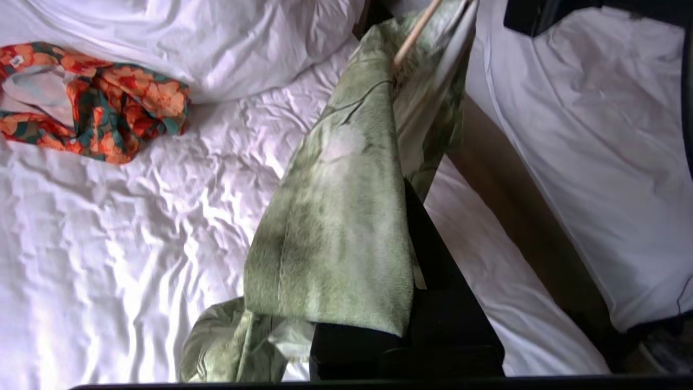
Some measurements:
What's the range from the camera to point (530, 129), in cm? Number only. 121.8
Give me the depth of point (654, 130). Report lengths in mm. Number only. 1085
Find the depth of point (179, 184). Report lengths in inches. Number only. 30.3
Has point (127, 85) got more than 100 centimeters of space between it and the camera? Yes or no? no
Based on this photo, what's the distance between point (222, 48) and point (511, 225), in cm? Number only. 133.5
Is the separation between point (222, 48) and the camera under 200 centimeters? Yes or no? yes
